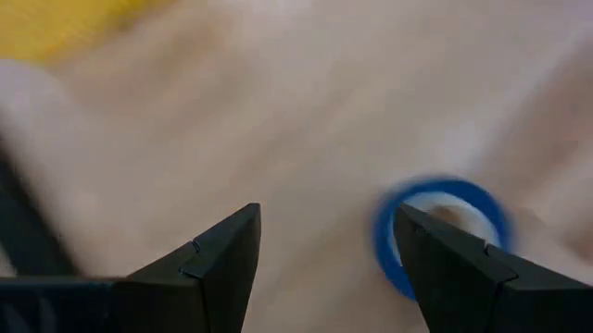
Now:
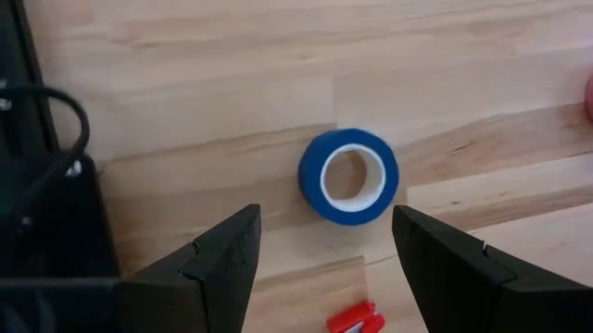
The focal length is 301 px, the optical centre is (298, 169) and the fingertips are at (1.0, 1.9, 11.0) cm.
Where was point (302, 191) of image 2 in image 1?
[381, 266]
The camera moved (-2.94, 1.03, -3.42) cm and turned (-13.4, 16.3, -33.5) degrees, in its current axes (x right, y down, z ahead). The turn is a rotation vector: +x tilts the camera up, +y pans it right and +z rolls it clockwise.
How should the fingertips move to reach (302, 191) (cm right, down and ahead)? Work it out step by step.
Match in image 1: (381, 266)
Lens distortion: small
Corrected for the turn = (381, 266) rotated by (13.4, -16.3, 33.5) degrees = (253, 199)
Shift in x = 253 − 302 = -49 px
Pixels from centre = 253 − 298 = -45 px
Depth = (focal length × move right − pixels from centre × move ahead) ÷ shift = (301 × (-2.94) − (-45) × (-3.42)) ÷ (-49) = (-884.94 − 153.9) ÷ (-49) = -1038.84 ÷ (-49) = 21.2 cm
Right of the camera = (x − centre x) × depth ÷ focal length = (302 − 298) × 21.2 ÷ 301 = 0.3 cm
Down from the camera = (y − centre y) × depth ÷ focal length = (191 − 169) × 21.2 ÷ 301 = 1.5 cm
Offset = (right, down, depth) − fingertips = (0.3, 1.5, 21.2) − (1.0, 1.9, 11.0) = (-0.7, -0.4, 10.2) cm
Would closing now pinch that exact spot? no
